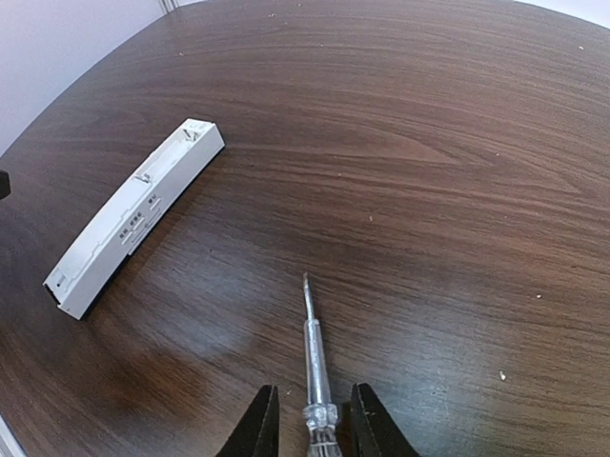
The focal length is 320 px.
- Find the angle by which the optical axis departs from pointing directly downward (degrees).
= 36
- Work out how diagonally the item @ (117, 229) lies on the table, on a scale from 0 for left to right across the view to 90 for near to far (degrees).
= 59
